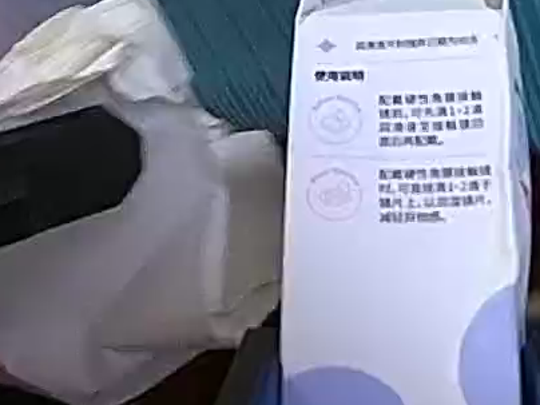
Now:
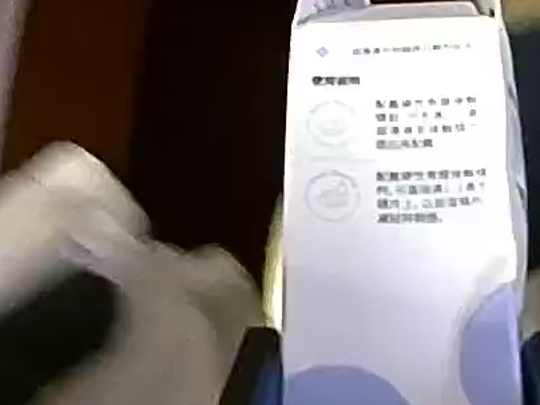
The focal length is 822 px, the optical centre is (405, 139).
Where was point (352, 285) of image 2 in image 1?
moved
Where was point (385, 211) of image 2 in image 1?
moved
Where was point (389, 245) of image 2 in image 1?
moved
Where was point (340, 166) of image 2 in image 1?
moved
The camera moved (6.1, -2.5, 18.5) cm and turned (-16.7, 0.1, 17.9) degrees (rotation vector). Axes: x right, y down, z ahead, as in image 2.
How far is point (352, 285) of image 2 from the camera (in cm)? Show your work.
In image 1: it moved, so can't triangulate
Depth by eye ~ 11.2 cm
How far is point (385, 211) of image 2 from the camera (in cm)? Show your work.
In image 1: it moved, so can't triangulate
Depth by eye ~ 11.7 cm
